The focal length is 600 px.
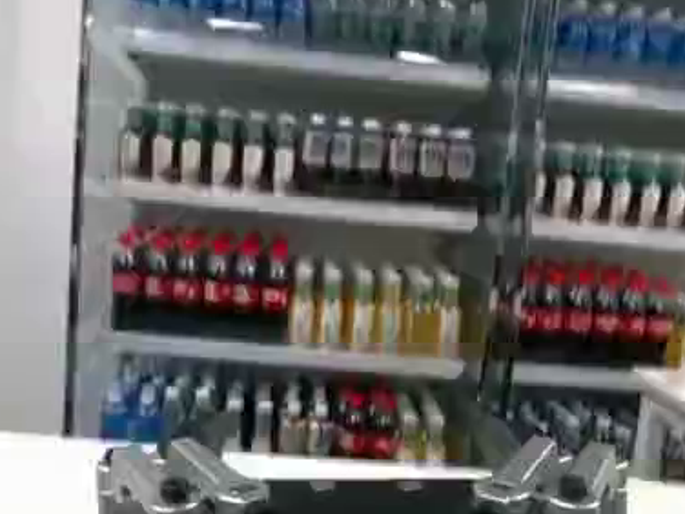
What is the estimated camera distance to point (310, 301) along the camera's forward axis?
4.789 ft

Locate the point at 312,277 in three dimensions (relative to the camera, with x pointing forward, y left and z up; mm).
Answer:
(1474, 76, -52)

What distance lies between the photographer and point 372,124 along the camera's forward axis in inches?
59.19

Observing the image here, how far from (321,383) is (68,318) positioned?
0.679 metres

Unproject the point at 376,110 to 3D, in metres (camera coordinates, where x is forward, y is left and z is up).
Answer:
(1.764, -0.095, 0.424)

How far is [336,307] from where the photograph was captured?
1.465 meters

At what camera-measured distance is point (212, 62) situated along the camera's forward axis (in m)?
1.497

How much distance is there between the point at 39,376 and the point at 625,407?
1.867 m

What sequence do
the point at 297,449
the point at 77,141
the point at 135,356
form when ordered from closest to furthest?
the point at 77,141, the point at 297,449, the point at 135,356

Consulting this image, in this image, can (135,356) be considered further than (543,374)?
Yes

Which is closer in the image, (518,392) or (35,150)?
(518,392)

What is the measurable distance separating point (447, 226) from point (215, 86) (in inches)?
31.03

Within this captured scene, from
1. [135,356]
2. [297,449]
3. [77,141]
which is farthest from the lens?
[135,356]

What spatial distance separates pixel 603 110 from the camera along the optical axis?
1.687 metres

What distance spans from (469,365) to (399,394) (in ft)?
0.833

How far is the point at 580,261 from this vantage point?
1791 millimetres

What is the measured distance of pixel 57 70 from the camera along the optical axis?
1971mm

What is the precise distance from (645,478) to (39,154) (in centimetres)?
198.7

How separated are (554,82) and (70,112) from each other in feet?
4.953

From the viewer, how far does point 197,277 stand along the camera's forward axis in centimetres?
143.7

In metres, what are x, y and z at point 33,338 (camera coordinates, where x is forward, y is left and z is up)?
(2.013, 1.065, -0.279)

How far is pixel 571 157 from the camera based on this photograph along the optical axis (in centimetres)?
153.7
